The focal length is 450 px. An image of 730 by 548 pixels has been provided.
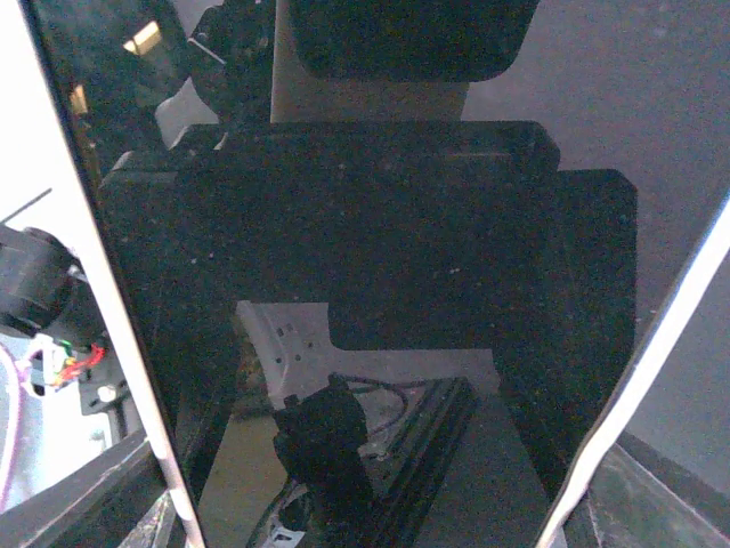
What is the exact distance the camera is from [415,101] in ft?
0.159

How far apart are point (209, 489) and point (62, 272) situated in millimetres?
417

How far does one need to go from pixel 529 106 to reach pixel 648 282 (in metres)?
0.029

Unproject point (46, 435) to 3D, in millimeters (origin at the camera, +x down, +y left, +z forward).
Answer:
(161, 317, 445)

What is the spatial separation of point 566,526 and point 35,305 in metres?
0.439

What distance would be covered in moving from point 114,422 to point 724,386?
0.488 m

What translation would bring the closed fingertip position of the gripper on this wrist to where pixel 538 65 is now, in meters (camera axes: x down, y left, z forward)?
(-0.056, -0.016, -0.048)

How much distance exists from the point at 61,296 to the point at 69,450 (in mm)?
153

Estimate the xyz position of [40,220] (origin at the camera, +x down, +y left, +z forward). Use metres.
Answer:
(-0.078, 0.457, 0.631)

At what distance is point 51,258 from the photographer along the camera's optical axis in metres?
0.387

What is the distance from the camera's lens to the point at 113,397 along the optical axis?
1.399ft

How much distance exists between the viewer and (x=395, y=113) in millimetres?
49

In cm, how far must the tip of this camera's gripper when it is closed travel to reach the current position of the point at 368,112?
6.9

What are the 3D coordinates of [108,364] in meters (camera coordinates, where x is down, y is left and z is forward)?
(0.090, 0.253, 0.446)

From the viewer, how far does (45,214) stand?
25.00 inches

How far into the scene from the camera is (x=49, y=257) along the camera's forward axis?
385mm

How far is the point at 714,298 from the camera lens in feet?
0.978

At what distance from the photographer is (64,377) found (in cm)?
45.6

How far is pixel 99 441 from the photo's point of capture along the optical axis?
1.370 feet
